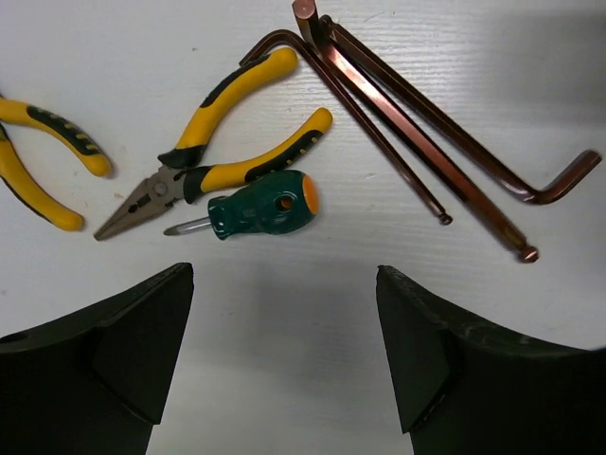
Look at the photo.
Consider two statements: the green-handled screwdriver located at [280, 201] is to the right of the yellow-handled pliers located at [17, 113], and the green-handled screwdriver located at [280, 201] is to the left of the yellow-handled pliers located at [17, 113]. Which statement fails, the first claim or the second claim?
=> the second claim
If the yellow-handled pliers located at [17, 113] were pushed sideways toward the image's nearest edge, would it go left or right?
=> left
